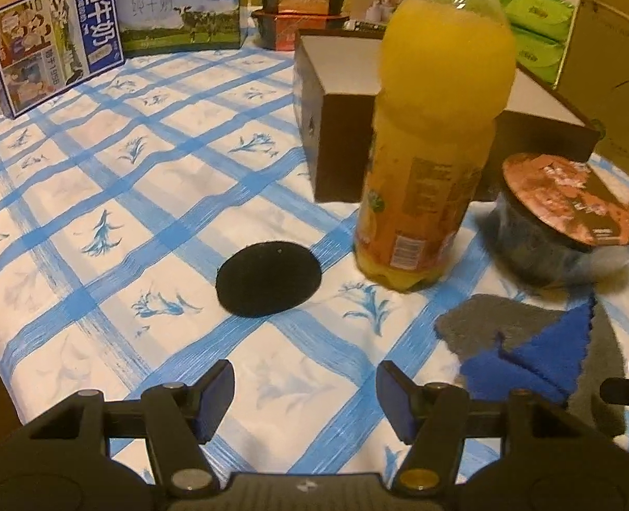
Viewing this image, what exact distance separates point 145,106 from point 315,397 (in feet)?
1.689

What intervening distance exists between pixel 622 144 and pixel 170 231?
0.726m

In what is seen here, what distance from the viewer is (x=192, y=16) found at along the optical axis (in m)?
0.676

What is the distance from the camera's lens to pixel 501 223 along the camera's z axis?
339 mm

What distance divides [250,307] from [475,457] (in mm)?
201

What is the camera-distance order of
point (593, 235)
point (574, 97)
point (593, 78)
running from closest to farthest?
point (593, 235) → point (593, 78) → point (574, 97)

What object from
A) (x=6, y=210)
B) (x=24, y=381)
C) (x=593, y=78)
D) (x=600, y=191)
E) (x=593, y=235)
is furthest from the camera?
(x=593, y=78)

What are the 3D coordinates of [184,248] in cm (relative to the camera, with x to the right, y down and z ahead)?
(-11.7, -0.7, 33.6)

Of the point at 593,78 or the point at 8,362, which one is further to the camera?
the point at 593,78

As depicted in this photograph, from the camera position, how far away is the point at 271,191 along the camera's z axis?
0.400 m

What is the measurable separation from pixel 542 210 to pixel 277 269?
0.746 feet

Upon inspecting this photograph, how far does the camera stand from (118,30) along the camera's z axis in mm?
645

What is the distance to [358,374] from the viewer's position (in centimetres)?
26.7

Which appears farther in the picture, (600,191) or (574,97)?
(574,97)

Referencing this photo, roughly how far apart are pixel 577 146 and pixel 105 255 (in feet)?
1.700

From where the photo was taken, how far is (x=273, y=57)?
70.5 cm

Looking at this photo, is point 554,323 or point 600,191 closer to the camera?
point 554,323

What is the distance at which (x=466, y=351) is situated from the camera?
26.9cm

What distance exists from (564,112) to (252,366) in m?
0.484

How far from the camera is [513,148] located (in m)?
0.358

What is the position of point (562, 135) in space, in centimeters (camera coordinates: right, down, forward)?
(27.6, -13.7, 35.4)

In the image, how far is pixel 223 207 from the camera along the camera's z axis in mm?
378

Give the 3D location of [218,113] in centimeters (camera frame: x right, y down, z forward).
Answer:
(-13.5, -20.3, 51.8)
